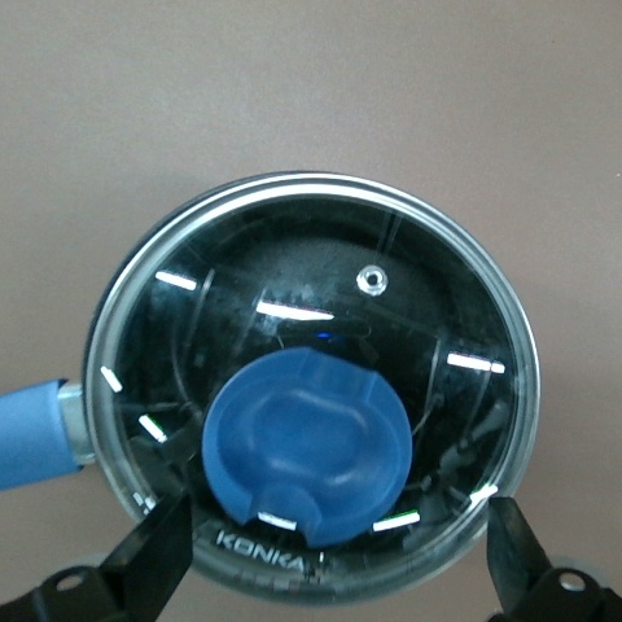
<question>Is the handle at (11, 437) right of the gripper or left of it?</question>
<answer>left</answer>
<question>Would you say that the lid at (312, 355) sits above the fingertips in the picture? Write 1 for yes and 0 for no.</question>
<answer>1</answer>
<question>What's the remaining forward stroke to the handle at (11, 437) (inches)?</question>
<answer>1.2</answer>
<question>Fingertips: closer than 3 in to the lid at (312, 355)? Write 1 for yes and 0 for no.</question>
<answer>1</answer>
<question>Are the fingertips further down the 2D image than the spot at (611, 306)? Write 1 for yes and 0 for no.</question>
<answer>1</answer>
